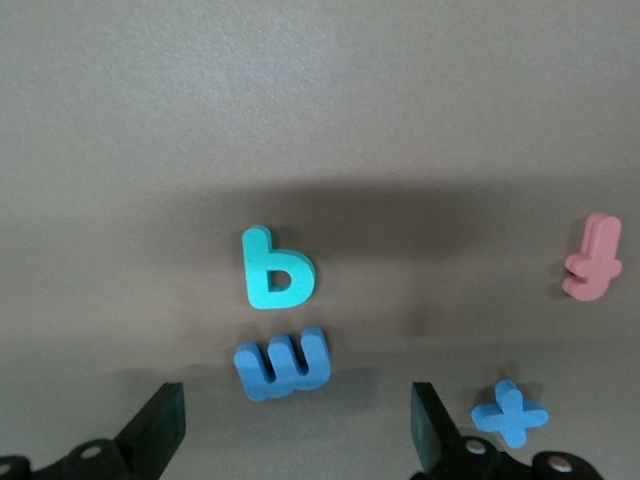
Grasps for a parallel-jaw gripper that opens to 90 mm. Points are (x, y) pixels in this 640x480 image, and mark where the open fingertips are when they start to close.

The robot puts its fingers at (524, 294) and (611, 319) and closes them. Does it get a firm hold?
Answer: No

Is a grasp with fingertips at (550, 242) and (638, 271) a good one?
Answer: Yes

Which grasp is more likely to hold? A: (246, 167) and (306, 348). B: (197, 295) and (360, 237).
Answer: B

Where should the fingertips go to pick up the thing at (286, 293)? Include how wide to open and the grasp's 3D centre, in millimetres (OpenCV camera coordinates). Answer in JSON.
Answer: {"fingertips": [[211, 243], [344, 284]], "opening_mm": 53, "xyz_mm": [-17, 8, 149]}

